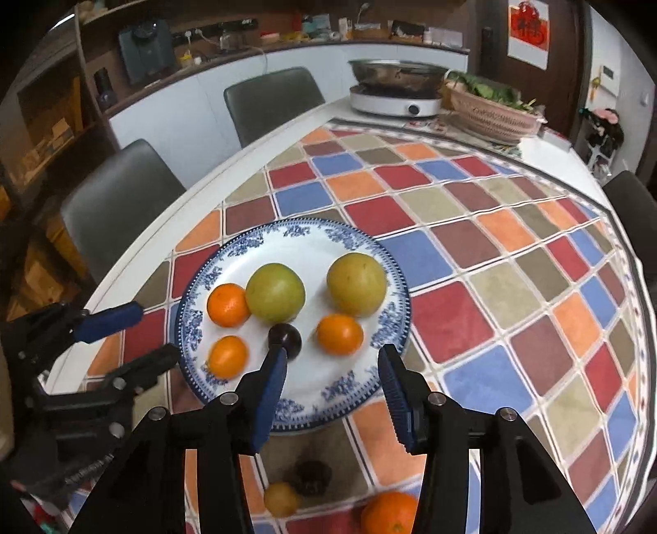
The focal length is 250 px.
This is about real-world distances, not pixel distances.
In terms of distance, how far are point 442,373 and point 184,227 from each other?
1.225 ft

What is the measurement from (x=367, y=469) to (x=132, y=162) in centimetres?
86.3

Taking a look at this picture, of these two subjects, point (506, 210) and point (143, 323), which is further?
point (506, 210)

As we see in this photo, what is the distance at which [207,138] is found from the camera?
32.32 inches

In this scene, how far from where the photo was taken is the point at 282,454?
153mm

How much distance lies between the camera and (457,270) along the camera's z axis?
235 millimetres

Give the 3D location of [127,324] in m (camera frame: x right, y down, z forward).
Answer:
(-0.147, 0.029, 0.135)

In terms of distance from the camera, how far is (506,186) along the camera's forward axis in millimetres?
323

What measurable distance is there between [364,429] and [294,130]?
23.29 inches

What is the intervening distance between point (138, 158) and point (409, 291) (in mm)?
801

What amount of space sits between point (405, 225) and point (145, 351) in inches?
12.74

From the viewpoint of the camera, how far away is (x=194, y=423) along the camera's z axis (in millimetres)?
67

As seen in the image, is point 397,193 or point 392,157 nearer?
point 397,193

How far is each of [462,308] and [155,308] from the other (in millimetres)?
327

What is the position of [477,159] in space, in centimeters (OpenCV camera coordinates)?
(27.1, -23.0, 37.6)

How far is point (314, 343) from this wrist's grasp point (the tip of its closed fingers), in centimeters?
7.6

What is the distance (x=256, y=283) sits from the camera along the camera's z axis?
0.629 ft

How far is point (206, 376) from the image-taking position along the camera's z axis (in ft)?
0.593

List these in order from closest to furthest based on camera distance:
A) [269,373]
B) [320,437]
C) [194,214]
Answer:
1. [269,373]
2. [320,437]
3. [194,214]

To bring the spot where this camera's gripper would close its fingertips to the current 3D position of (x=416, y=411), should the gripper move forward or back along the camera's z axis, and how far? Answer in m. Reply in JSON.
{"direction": "back", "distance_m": 0.055}

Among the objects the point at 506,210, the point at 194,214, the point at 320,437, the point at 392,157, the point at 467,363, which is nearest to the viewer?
the point at 320,437

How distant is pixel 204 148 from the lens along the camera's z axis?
32.68 inches

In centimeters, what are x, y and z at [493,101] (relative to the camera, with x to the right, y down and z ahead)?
(41.3, -46.6, 42.3)

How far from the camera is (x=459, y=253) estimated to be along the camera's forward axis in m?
0.248

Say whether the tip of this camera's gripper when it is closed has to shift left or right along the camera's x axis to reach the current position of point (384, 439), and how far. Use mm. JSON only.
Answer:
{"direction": "right", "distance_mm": 36}

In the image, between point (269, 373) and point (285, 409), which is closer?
point (269, 373)

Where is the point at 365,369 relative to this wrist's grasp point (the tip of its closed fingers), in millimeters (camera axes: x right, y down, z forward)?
(23, 27, 48)
